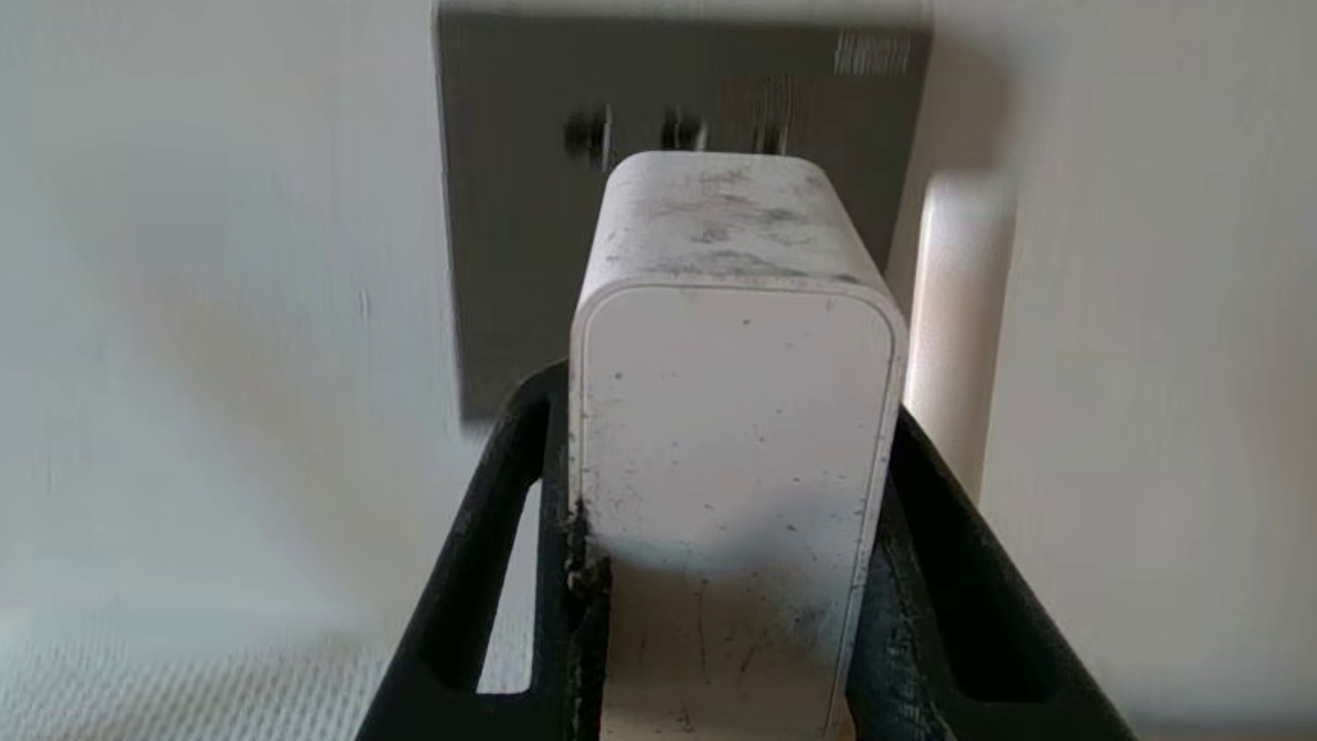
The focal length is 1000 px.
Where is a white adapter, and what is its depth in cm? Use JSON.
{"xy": [743, 331], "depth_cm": 8.6}
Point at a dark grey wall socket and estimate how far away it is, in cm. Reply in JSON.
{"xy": [573, 87], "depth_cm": 18.4}
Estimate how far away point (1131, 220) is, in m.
0.22
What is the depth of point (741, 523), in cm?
9.5
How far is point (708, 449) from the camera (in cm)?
9.2
